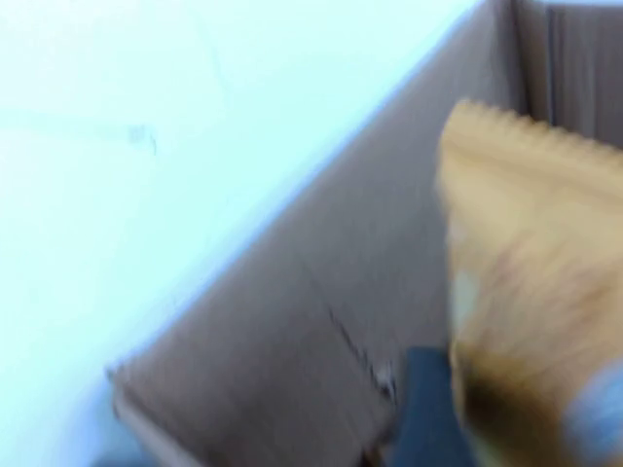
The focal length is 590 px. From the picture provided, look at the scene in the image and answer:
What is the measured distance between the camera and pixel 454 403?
8.8 centimetres

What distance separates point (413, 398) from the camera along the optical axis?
0.088 meters

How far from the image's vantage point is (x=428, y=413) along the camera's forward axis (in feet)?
0.274

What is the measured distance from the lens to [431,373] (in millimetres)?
96

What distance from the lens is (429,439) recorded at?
0.253ft

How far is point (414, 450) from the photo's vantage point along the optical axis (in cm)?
7.4

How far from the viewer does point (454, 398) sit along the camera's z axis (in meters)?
0.090

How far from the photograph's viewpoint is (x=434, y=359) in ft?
0.340

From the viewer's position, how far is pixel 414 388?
0.300ft
